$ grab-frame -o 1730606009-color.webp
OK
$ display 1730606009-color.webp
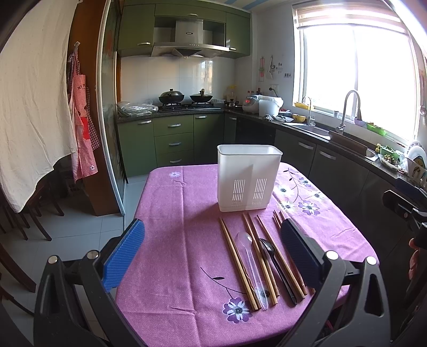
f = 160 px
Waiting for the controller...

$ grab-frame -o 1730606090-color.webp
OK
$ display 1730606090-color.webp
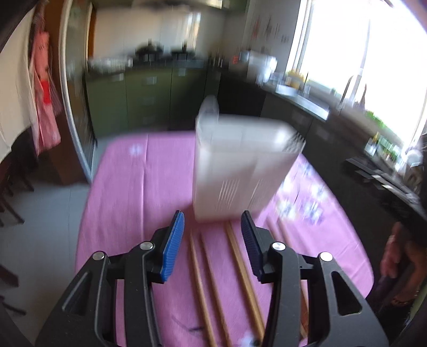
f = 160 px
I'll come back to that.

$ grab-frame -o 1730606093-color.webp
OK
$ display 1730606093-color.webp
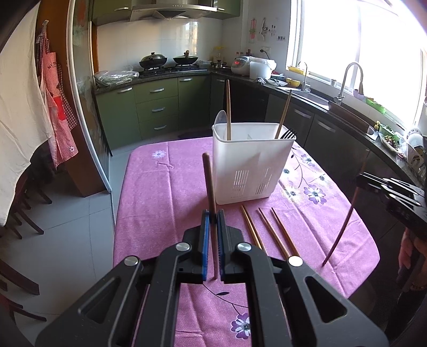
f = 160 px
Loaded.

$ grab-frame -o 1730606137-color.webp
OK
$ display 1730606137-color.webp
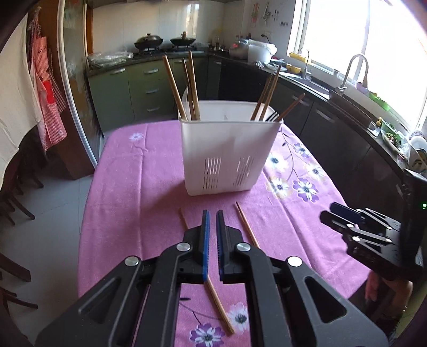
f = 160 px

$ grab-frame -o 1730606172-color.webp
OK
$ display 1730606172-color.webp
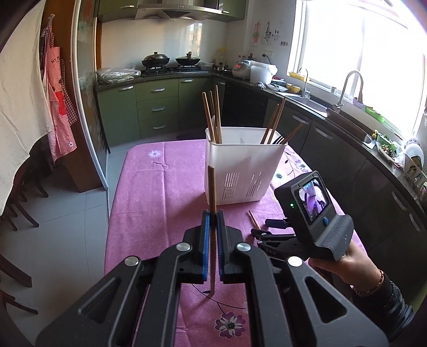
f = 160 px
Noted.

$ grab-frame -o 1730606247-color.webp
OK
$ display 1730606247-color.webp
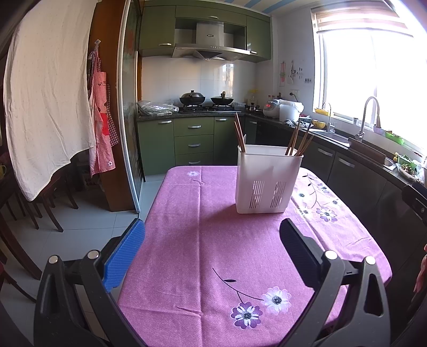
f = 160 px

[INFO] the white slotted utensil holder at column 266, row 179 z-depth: 343 millimetres
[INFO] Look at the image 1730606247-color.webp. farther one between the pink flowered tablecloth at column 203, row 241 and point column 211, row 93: Point column 211, row 93
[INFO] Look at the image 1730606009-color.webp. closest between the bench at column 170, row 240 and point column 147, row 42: The bench at column 170, row 240
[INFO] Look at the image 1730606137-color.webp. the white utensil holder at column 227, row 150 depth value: 227 millimetres
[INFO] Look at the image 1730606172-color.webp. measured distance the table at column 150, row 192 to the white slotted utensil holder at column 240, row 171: 217 millimetres
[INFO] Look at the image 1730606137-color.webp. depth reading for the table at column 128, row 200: 282 millimetres
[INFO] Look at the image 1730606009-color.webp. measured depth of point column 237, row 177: 358 millimetres
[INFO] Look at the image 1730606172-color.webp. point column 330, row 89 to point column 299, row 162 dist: 1226 millimetres
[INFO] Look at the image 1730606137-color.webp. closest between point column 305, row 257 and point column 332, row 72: Point column 305, row 257
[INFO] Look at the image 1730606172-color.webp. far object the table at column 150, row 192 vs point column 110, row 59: Point column 110, row 59
